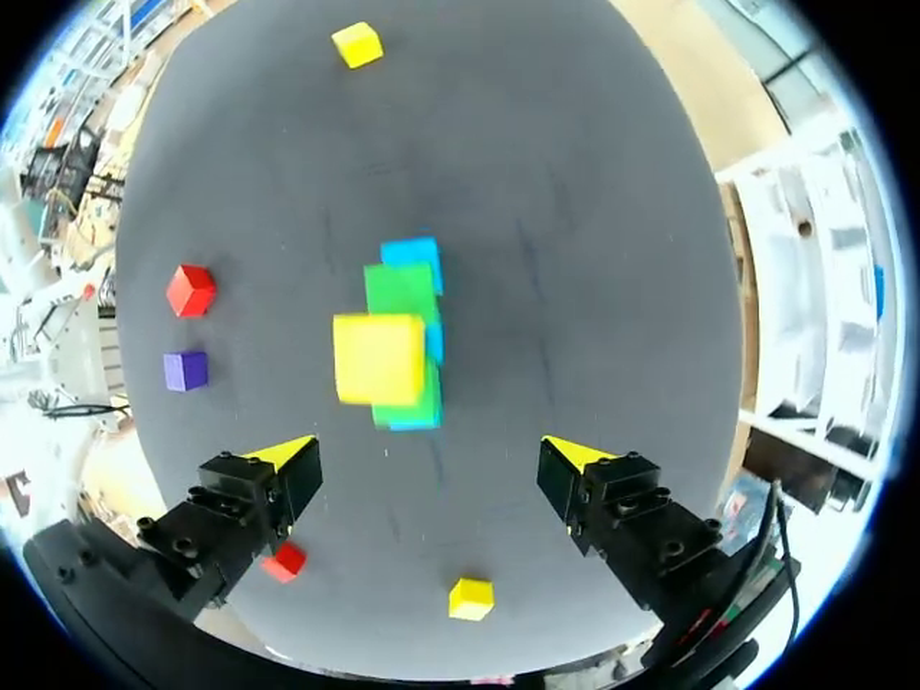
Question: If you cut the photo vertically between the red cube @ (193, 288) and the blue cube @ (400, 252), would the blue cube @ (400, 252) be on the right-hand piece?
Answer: Yes

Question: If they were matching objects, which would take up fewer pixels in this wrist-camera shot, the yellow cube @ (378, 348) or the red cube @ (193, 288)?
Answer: The red cube

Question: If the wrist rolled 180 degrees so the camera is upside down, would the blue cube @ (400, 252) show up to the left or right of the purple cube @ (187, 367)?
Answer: Left

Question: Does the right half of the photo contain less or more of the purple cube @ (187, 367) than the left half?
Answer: Less

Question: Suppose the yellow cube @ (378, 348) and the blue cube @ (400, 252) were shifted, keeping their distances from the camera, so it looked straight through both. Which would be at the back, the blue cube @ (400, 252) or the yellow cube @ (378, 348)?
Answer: The blue cube

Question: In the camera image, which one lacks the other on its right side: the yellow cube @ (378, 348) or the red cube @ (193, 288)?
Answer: The yellow cube

